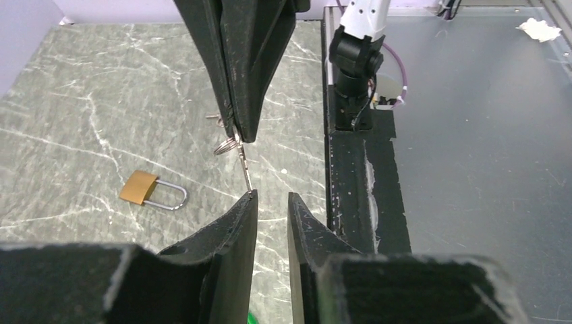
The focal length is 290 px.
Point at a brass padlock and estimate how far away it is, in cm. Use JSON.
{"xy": [141, 182], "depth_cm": 50.5}
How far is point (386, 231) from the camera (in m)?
0.457
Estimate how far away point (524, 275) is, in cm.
41.9
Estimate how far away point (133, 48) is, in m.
0.704
